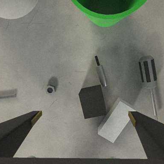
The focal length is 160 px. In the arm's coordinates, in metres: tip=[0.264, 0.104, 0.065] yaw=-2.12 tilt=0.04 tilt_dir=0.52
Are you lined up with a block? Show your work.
Block: pixel (92, 101)
Where the gripper would land: (88, 99)
Error right in the image ≈ 0.004 m
Error up in the image ≈ -0.003 m
Image right, in the arm's axes = (cos(yaw), sin(yaw)) = (cos(-2.12), sin(-2.12)) = (-0.522, -0.853)
Image up, in the arm's axes = (-sin(yaw), cos(yaw)) = (0.853, -0.522)
Move = error right × image right + error up × image up = 0.004 × (-0.522, -0.853) + (-0.003) × (0.853, -0.522) = (-0.005, -0.002) m
Target = tip + move = (0.264, 0.104) + (-0.005, -0.002) = (0.259, 0.102) m
Length of the move = √((-0.005)² + (-0.002)²) = 0.005 m
Lined up (within 0.02 m)? 0.005 < 0.02, so yes
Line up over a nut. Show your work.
Nut: pixel (47, 90)
Where the gripper would land: (88, 99)
Error right in the image ≈ -0.061 m
Error up in the image ≈ 0.004 m
Image right, in the arm's axes = (cos(yaw), sin(yaw)) = (cos(-2.12), sin(-2.12)) = (-0.522, -0.853)
Image up, in the arm's axes = (-sin(yaw), cos(yaw)) = (0.853, -0.522)
Move = error right × image right + error up × image up = -0.061 × (-0.522, -0.853) + 0.004 × (0.853, -0.522) = (0.035, 0.050) m
Target = tip + move = (0.264, 0.104) + (0.035, 0.050) = (0.299, 0.154) m
Length of the move = √(0.035² + 0.050²) = 0.061 m
Lined up to begin with (within 0.02 m)? 0.061 ≥ 0.02, so no
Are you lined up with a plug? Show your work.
Plug: pixel (101, 73)
Where the gripper would land: (88, 99)
Error right in the image ≈ 0.015 m
Error up in the image ≈ 0.030 m
Image right, in the arm's axes = (cos(yaw), sin(yaw)) = (cos(-2.12), sin(-2.12)) = (-0.522, -0.853)
Image up, in the arm's axes = (-sin(yaw), cos(yaw)) = (0.853, -0.522)
Move = error right × image right + error up × image up = 0.015 × (-0.522, -0.853) + 0.030 × (0.853, -0.522) = (0.018, -0.028) m
Target = tip + move = (0.264, 0.104) + (0.018, -0.028) = (0.282, 0.076) m
Length of the move = √(0.018² + (-0.028)²) = 0.033 m
Lined up (within 0.02 m)? 0.033 ≥ 0.02, so no
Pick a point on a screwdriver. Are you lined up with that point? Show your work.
Screwdriver: pixel (149, 77)
Where the gripper would land: (88, 99)
Error right in the image ≈ 0.077 m
Error up in the image ≈ 0.025 m
Image right, in the arm's axes = (cos(yaw), sin(yaw)) = (cos(-2.12), sin(-2.12)) = (-0.522, -0.853)
Image up, in the arm's axes = (-sin(yaw), cos(yaw)) = (0.853, -0.522)
Move = error right × image right + error up × image up = 0.077 × (-0.522, -0.853) + 0.025 × (0.853, -0.522) = (-0.019, -0.079) m
Target = tip + move = (0.264, 0.104) + (-0.019, -0.079) = (0.245, 0.025) m
Length of the move = √((-0.019)² + (-0.079)²) = 0.081 m
Lined up (within 0.02 m)? 0.081 ≥ 0.02, so no
